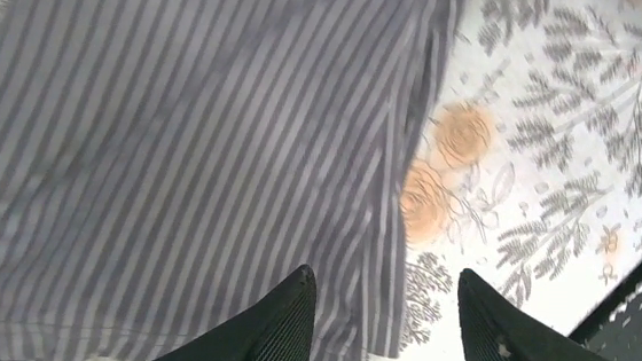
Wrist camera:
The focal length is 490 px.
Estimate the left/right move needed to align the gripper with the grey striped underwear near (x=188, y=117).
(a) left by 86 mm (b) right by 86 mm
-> (a) left by 86 mm
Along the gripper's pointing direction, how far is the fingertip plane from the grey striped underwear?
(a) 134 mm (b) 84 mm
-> (b) 84 mm
